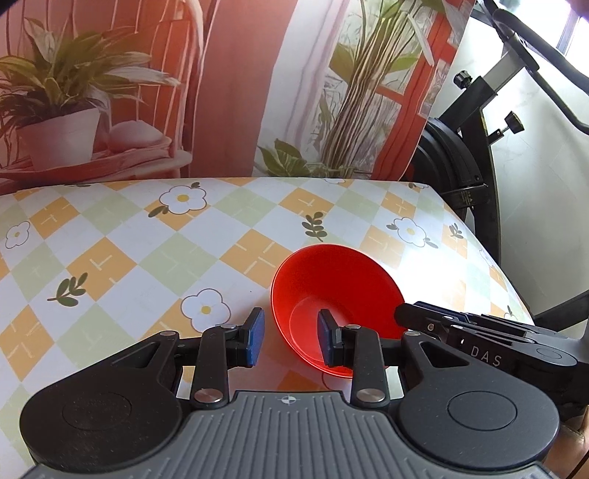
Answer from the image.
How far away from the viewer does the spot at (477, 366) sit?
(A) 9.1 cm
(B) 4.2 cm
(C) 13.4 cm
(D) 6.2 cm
D

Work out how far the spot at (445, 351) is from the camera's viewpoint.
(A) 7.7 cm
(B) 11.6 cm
A

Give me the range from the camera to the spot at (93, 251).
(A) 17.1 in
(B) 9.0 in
B

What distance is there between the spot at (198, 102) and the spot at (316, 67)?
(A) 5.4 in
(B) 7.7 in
B

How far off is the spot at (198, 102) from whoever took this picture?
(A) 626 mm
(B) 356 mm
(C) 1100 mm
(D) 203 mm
B

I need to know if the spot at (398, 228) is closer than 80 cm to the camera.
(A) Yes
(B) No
A

